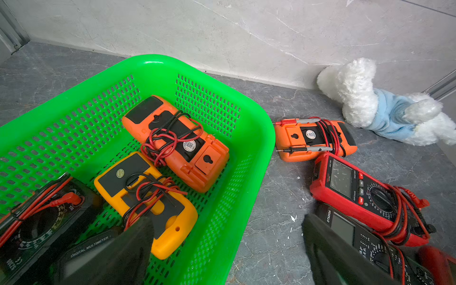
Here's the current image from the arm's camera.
Q: Suppose a hand presses on the camera-view right side of the yellow meter at (148,197) and shoves it sideways; will the yellow meter at (148,197) go toward the gripper or away from the gripper?
A: Away from the gripper.
Q: Quick one, camera's view: which side of the orange meter at (178,145) is closer to the gripper, left or right?
A: Right.
Q: In a left-right flipped copy of this image, is the gripper to the right or left of the orange meter at (178,145)?
A: Left.
Q: After a horizontal flip (left swapped with right), which half of the image would the yellow meter at (148,197) be in, right or left?
A: Right.
